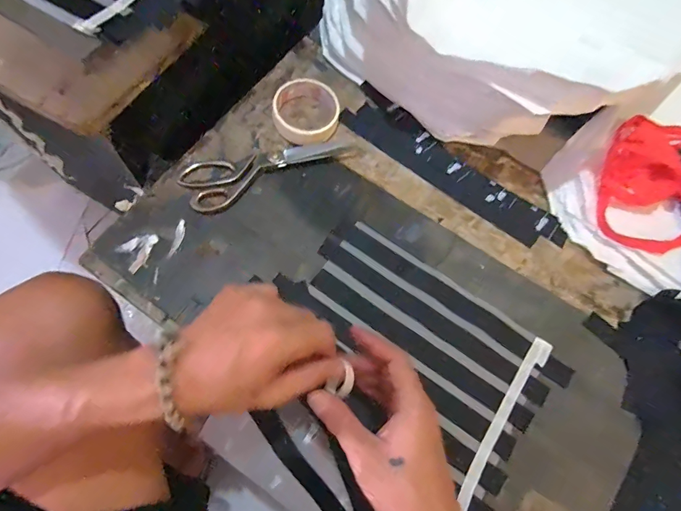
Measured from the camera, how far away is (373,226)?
48.8 centimetres

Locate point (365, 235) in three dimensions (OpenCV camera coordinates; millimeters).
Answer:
(29, -23, 481)

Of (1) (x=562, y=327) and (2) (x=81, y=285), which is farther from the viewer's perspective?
(1) (x=562, y=327)

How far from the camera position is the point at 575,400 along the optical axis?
42.3cm

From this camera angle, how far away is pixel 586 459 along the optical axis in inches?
15.68

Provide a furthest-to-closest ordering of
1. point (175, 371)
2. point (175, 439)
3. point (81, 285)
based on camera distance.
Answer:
1. point (175, 439)
2. point (81, 285)
3. point (175, 371)

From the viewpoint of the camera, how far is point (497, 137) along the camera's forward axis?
56.0 cm

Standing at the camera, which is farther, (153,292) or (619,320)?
(619,320)

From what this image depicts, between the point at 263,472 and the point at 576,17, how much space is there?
0.844 metres

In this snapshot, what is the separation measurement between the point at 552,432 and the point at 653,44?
0.458 m

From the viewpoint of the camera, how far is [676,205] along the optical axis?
0.523m

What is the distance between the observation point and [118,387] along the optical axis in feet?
0.820

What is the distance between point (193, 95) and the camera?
0.567 m

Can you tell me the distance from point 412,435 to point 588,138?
478 mm

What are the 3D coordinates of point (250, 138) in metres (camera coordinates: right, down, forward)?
(-0.124, -0.157, 0.519)

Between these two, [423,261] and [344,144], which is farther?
[344,144]

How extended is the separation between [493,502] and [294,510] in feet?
1.466

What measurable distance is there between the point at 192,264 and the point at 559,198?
47.0cm

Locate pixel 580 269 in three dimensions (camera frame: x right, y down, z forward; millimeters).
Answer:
(297, 20, 498)

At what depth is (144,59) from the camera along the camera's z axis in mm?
485

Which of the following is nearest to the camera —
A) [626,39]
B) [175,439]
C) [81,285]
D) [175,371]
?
[175,371]

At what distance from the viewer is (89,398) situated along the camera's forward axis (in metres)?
0.246

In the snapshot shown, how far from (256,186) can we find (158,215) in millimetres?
124
